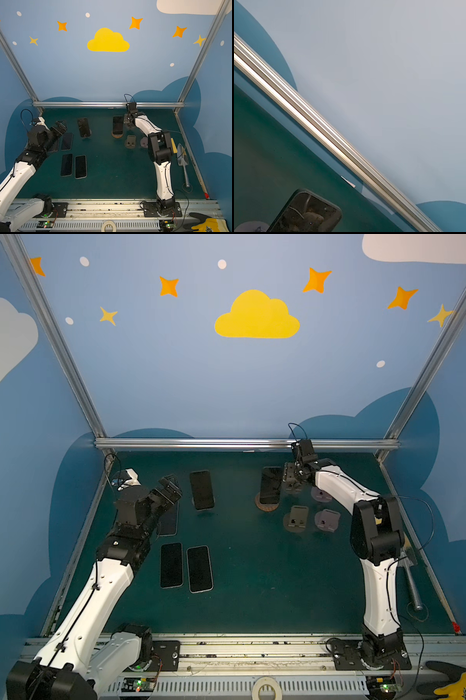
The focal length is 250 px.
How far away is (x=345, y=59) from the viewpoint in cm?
46.6

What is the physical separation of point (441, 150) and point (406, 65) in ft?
0.646

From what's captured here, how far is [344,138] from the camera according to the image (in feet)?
1.682

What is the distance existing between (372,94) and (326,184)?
20.2 centimetres

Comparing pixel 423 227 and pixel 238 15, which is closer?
pixel 238 15

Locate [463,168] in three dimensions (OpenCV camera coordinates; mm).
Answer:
(245, 113, 578)

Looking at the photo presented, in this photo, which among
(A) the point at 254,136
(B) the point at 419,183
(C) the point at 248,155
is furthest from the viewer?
(B) the point at 419,183

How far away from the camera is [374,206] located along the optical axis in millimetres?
639

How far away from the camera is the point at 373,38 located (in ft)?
1.467

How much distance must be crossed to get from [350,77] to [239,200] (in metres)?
0.280

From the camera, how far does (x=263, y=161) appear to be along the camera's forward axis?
0.434 metres

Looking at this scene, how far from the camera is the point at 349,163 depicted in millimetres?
517

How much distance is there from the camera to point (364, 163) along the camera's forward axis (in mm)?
535

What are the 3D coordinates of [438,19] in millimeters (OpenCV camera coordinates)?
(130, -131, 432)

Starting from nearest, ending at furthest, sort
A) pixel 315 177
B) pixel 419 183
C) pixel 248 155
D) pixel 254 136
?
pixel 248 155
pixel 254 136
pixel 315 177
pixel 419 183

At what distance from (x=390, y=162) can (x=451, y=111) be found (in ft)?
0.528

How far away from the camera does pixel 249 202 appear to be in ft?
1.202

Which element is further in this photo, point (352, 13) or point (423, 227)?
point (423, 227)

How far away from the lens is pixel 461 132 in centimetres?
53.1

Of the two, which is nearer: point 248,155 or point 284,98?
point 248,155

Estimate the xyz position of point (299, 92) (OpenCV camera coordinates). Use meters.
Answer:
(-0.103, -0.040, 0.500)

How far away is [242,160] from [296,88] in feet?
0.554

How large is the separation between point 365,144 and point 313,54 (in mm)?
210
